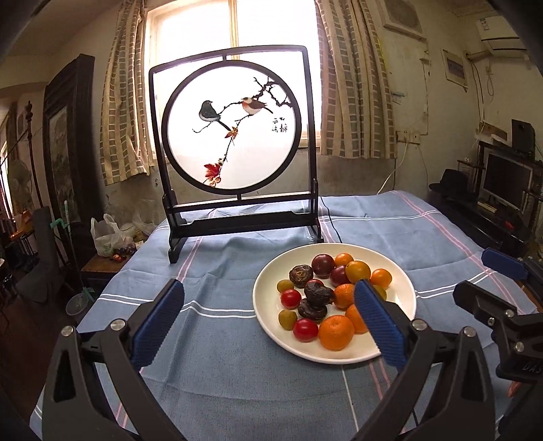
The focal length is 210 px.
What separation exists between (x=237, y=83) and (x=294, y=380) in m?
0.51

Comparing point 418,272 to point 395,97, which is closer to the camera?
point 418,272

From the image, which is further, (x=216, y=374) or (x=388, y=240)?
(x=388, y=240)

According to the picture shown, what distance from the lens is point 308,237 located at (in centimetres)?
50.2

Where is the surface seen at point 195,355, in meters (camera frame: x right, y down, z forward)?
(-0.100, 0.181, 0.231)

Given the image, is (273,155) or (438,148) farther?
(438,148)

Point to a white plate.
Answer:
(405, 305)

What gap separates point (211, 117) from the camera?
1.259ft

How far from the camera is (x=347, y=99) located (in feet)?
2.60

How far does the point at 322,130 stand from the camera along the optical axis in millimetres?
909

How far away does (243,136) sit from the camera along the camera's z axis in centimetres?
41.2

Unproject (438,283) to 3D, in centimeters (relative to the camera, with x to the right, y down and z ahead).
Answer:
(33.0, 11.6, 29.1)

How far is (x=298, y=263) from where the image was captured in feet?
1.25

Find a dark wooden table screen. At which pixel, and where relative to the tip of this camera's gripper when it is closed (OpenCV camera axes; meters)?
[232,126], offset (-0.075, -0.238, 0.268)

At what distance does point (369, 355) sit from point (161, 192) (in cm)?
132.6

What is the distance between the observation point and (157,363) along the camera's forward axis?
20.7cm

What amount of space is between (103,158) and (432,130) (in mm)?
1991

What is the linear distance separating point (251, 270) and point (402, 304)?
0.28 metres

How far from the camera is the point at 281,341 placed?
8.95 inches
